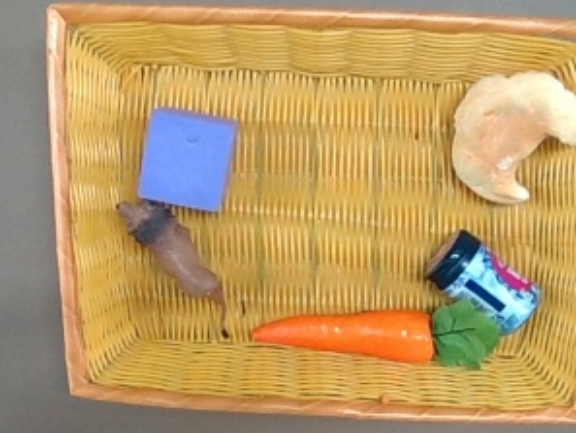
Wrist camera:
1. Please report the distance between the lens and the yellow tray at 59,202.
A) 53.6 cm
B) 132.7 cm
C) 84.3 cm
A
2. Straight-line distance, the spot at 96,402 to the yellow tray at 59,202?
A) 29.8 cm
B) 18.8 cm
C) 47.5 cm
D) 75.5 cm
B
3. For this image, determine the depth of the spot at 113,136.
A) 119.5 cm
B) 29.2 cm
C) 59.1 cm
C
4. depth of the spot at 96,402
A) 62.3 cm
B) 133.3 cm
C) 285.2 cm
A
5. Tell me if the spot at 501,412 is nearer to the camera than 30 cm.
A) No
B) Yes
A
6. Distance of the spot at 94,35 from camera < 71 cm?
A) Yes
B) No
A
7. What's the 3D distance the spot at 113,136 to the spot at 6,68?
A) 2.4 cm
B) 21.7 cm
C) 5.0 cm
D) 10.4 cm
D
